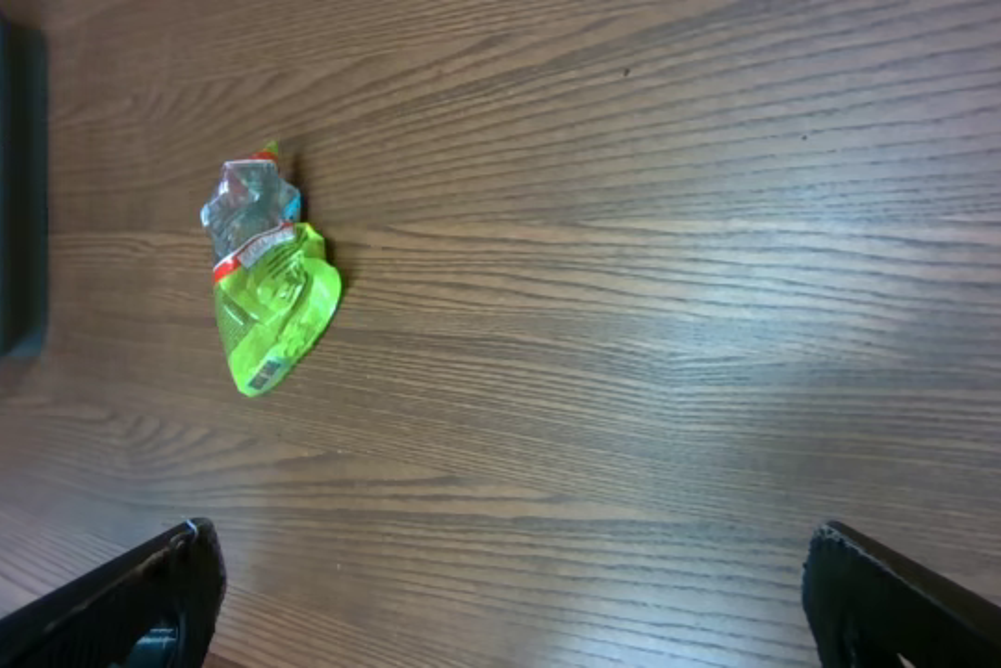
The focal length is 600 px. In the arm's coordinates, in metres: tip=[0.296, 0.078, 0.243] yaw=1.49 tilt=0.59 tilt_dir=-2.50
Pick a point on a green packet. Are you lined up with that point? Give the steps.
Green packet: pixel (278, 284)
Going straight down, the gripper lands at: (701, 395)
Gap right in the picture ≈ -0.268 m
Gap up in the picture ≈ 0.066 m
Picture right, in the arm's axes = (cos(yaw), sin(yaw)) = (cos(1.49), sin(1.49)) = (0.081, 0.997)
Picture up, in the arm's axes = (-sin(yaw), cos(yaw)) = (-0.997, 0.081)
Move = gap right × picture right + gap up × picture up = -0.268 × (0.081, 0.997) + 0.066 × (-0.997, 0.081) = (-0.088, -0.262) m
Goal = tip + move = (0.296, 0.078) + (-0.088, -0.262) = (0.208, -0.184) m
Distance to move = √((-0.088)² + (-0.262)²) = 0.276 m
Lined up (within 0.02 m)? 0.276 ≥ 0.02, so no
